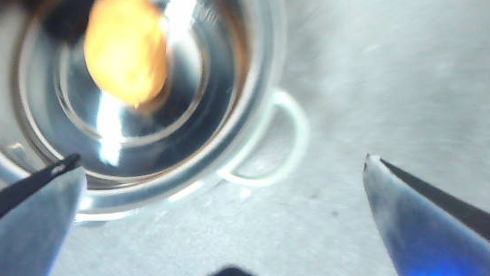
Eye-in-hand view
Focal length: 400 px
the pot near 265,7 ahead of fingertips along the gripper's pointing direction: 166 mm
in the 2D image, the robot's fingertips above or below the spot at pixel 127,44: below
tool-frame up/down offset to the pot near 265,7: 22 mm up
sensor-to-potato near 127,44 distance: 298 mm
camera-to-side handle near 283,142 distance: 392 mm
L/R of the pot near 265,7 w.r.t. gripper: right
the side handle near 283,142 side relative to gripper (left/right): right
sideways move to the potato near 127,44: 73 mm to the left
